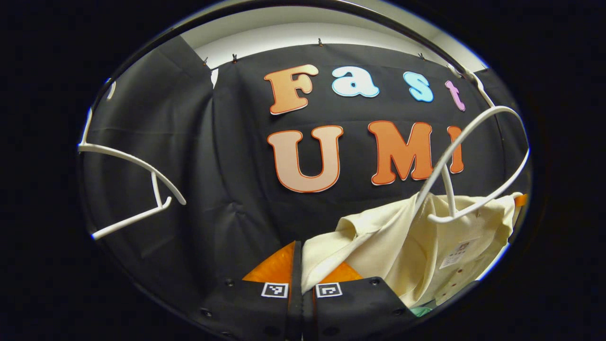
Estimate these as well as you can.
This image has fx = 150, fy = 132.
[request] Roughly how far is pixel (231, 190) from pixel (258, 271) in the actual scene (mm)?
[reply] My estimate is 644 mm.
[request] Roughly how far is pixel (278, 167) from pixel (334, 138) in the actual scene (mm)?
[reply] My estimate is 278 mm.
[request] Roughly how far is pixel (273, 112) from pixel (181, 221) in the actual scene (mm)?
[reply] My estimate is 642 mm.
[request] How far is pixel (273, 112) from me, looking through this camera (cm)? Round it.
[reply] Roughly 63 cm.
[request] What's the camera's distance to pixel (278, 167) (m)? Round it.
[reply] 0.65 m or so.
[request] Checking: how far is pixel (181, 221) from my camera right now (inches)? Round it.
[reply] Maybe 15 in.
